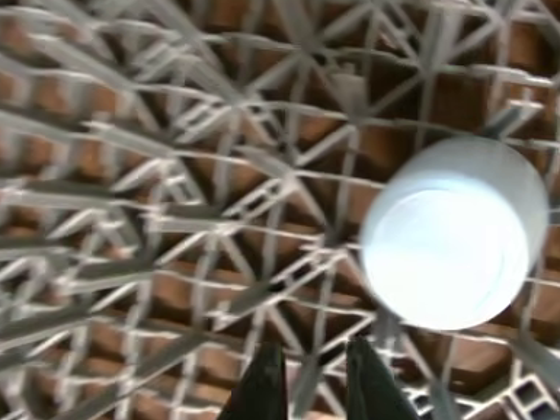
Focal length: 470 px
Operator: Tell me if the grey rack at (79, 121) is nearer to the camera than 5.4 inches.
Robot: No.
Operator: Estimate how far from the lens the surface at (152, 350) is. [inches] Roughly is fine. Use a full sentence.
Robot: In camera coordinates, the surface at (152, 350) has a depth of 12 inches.
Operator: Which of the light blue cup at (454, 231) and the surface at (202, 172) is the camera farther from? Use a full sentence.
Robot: Between the light blue cup at (454, 231) and the surface at (202, 172), the one lying at greater depth is the surface at (202, 172).
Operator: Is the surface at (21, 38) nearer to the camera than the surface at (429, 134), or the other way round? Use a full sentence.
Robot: Of the surface at (429, 134) and the surface at (21, 38), the one in front from the camera's view is the surface at (429, 134).
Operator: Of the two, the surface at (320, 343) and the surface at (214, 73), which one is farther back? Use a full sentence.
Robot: Depth comparison of the surface at (320, 343) and the surface at (214, 73): the farther is the surface at (320, 343).
